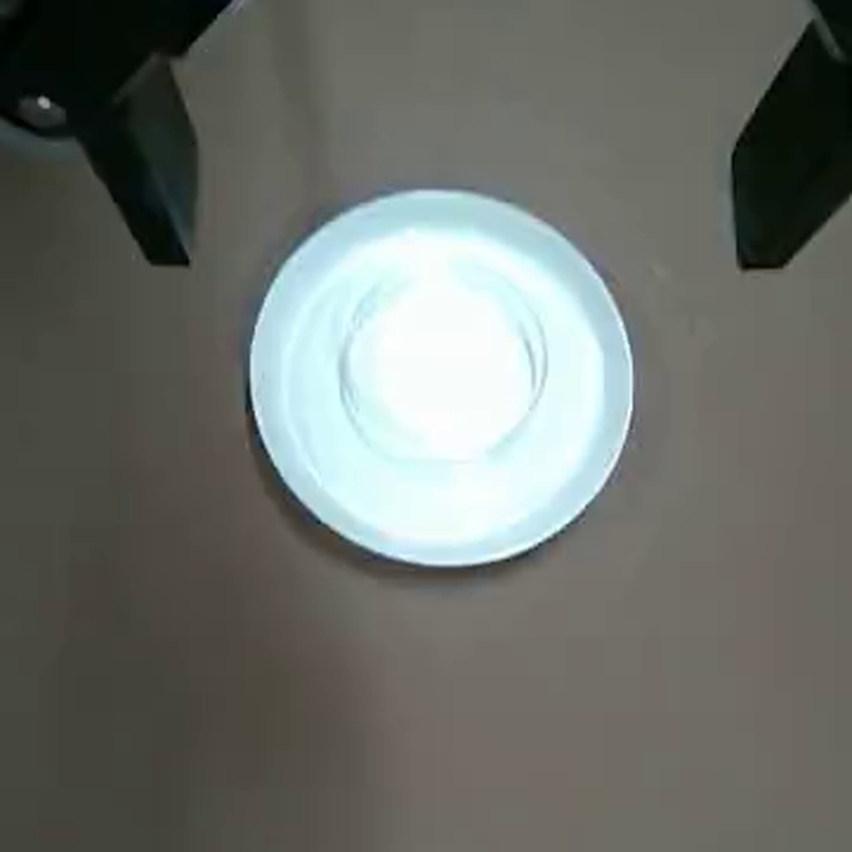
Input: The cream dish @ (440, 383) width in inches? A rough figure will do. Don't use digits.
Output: Seven inches
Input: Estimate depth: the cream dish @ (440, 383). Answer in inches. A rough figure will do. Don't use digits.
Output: Eighteen inches
